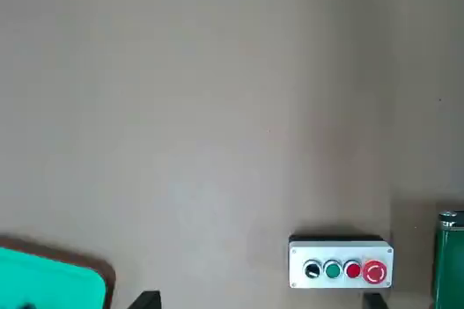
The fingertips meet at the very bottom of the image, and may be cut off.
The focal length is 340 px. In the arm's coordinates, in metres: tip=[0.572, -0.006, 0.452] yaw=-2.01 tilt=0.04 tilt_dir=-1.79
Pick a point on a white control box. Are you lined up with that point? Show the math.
White control box: pixel (319, 263)
Spot straight below the gripper: (272, 185)
Gap right in the picture ~ 0.074 m
Gap up in the picture ~ -0.121 m
Picture right, in the arm's axes = (cos(yaw), sin(yaw)) = (cos(-2.01), sin(-2.01)) = (-0.425, -0.905)
Picture up, in the arm's axes = (-sin(yaw), cos(yaw)) = (0.905, -0.425)
Move = gap right * picture right + gap up * picture up = 0.074 * (-0.425, -0.905) + (-0.121) * (0.905, -0.425) = (-0.141, -0.016) m
Target = tip + move = (0.572, -0.006) + (-0.141, -0.016) = (0.431, -0.022) m
Distance to move = sqrt((-0.141)**2 + (-0.016)**2) = 0.142 m
Lined up (within 0.02 m)? 0.142 >= 0.02, so no
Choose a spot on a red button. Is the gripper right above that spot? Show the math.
Red button: pixel (375, 269)
Spot straight below the gripper: (272, 185)
Gap right in the picture ~ 0.164 m
Gap up in the picture ~ -0.127 m
Picture right, in the arm's axes = (cos(yaw), sin(yaw)) = (cos(-2.01), sin(-2.01)) = (-0.425, -0.905)
Picture up, in the arm's axes = (-sin(yaw), cos(yaw)) = (0.905, -0.425)
Move = gap right * picture right + gap up * picture up = 0.164 * (-0.425, -0.905) + (-0.127) * (0.905, -0.425) = (-0.185, -0.094) m
Target = tip + move = (0.572, -0.006) + (-0.185, -0.094) = (0.387, -0.100) m
Distance to move = sqrt((-0.185)**2 + (-0.094)**2) = 0.208 m
Lined up (within 0.02 m)? 0.208 >= 0.02, so no
